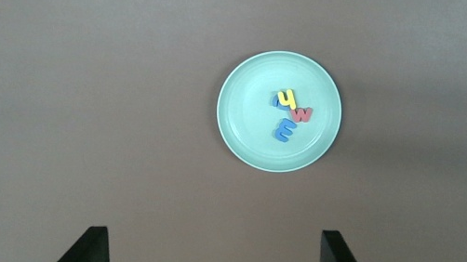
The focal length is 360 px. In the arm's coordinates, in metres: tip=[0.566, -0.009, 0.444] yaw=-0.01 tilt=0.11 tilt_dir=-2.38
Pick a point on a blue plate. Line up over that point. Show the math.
Blue plate: at (248, 119)
Spot straight below the gripper: (252, 105)
Gap right in the image: about -0.006 m
Gap up in the image: about -0.023 m
Image right, in the arm's axes = (cos(yaw), sin(yaw)) = (cos(-0.01), sin(-0.01)) = (1.000, -0.010)
Image up, in the arm's axes = (-sin(yaw), cos(yaw)) = (0.010, 1.000)
Move = gap right * image right + gap up * image up = -0.006 * (1.000, -0.010) + (-0.023) * (0.010, 1.000) = (-0.006, -0.023) m
Target = tip + move = (0.566, -0.009) + (-0.006, -0.023) = (0.560, -0.032) m
Distance to move = sqrt((-0.006)^2 + (-0.023)^2) = 0.024 m
Lined up to begin with (within 0.02 m)? 0.024 >= 0.02, so no
